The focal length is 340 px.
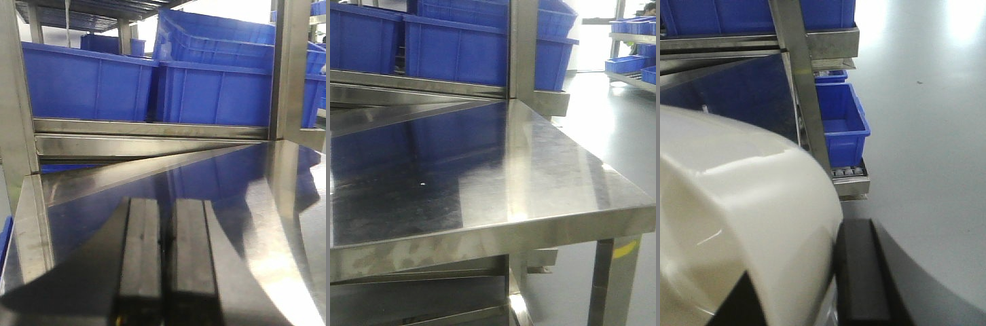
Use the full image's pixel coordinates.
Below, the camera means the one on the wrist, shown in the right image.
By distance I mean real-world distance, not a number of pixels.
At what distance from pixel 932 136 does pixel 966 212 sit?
44.9 centimetres

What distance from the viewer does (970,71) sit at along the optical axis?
78.73 inches

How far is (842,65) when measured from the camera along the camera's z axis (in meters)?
0.863

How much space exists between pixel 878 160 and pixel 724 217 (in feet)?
4.826

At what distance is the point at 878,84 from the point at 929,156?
0.655 meters

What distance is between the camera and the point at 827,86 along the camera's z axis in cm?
137.0

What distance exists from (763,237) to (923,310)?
38 mm

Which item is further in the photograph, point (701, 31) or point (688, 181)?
point (701, 31)

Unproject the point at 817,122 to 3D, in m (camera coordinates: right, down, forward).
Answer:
(-0.014, -0.106, 0.867)

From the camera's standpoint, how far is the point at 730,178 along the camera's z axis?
0.081 m

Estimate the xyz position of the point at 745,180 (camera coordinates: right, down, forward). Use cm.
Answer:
(-1.9, 0.4, 8.5)

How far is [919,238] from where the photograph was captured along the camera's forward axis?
121.5 cm

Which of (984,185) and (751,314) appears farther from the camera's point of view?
(984,185)

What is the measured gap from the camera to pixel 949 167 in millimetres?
1451

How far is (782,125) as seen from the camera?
0.554 metres

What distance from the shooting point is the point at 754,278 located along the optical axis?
7.6cm

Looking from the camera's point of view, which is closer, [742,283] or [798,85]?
[742,283]
